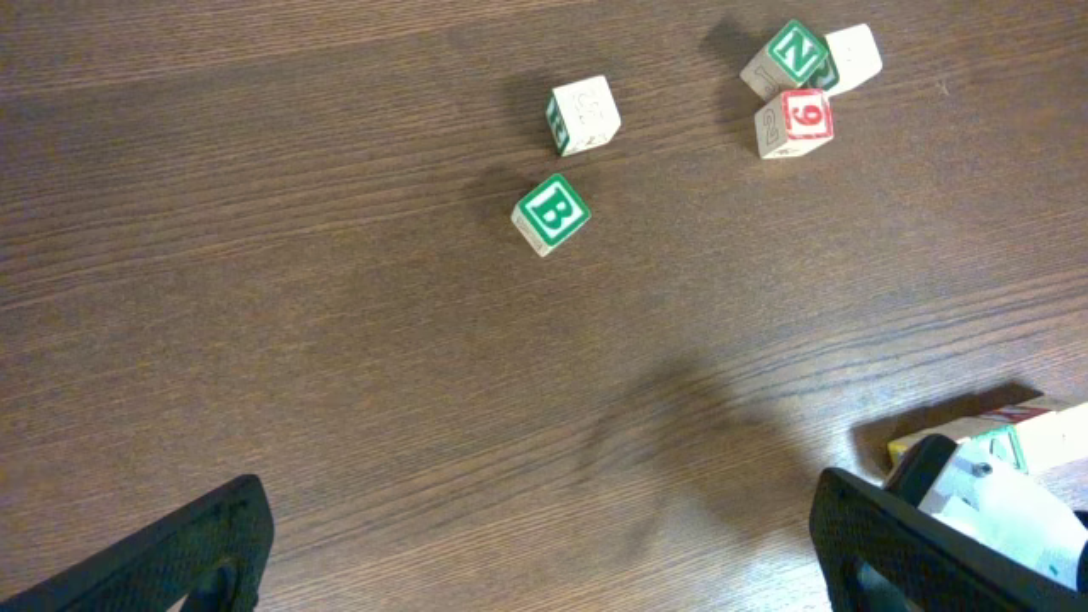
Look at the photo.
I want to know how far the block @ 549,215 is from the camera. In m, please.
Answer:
0.290 meters
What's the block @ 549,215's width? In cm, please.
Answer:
3.6 centimeters
